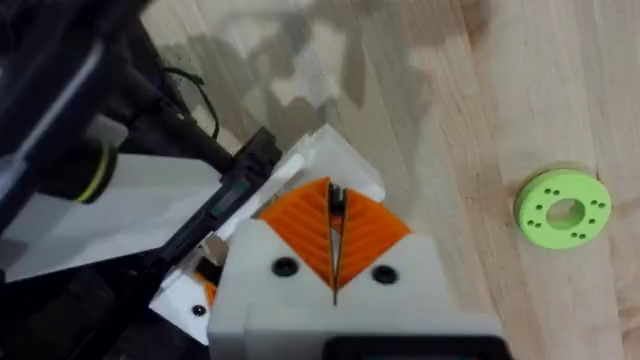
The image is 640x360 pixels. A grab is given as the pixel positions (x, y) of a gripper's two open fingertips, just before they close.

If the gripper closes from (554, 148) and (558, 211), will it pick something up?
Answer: Yes

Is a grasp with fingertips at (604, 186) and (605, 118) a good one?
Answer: No

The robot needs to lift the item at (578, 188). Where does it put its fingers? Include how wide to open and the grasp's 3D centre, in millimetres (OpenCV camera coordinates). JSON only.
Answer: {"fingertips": [[516, 238], [556, 206]], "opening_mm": 53, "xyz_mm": [231, 53, 399]}

